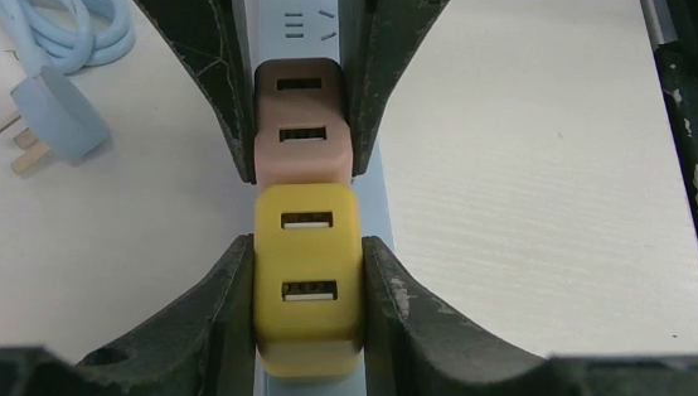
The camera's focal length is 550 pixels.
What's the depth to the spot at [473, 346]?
78 mm
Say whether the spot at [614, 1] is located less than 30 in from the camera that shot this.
yes
